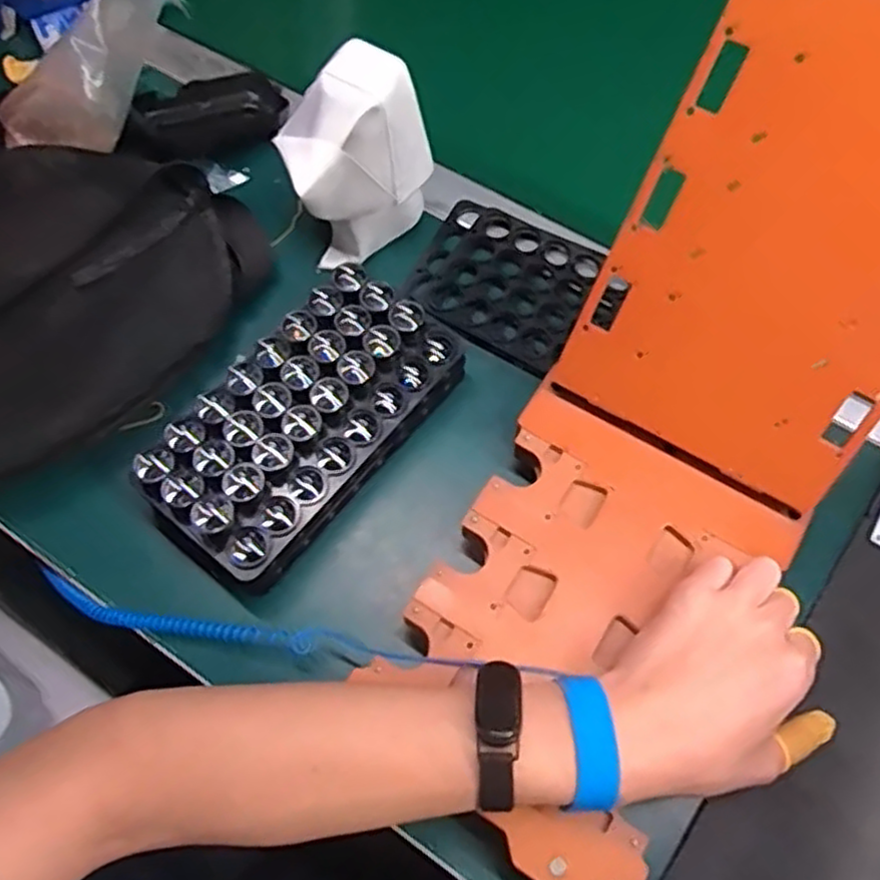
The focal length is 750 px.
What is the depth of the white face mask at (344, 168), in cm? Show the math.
Edges: (331, 57), (397, 239)
Actual size ~ 12.7 cm
Apparent size = sqrt((397 - 331)**2 + (239 - 57)**2) = 194 px
Depth = focal length * actual size / apparent size = 750 * 12.7 / 194 = 49.1 cm
